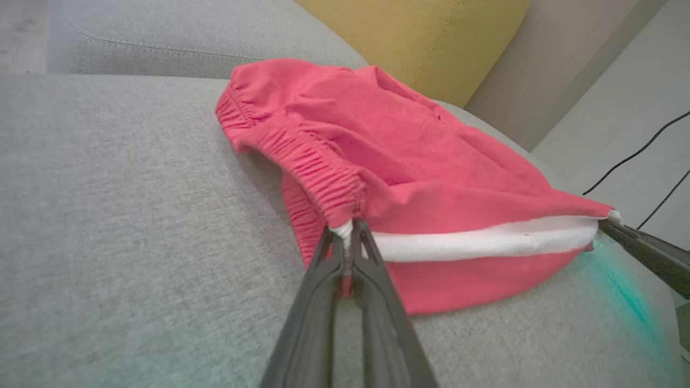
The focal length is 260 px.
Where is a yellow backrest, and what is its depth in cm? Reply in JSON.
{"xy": [434, 41], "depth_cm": 56.2}
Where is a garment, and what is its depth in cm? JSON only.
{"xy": [381, 160], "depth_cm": 13.8}
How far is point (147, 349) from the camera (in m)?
0.08
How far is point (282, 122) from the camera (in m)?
0.13
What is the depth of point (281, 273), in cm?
11.6
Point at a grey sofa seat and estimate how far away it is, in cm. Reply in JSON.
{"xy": [152, 270], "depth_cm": 9.7}
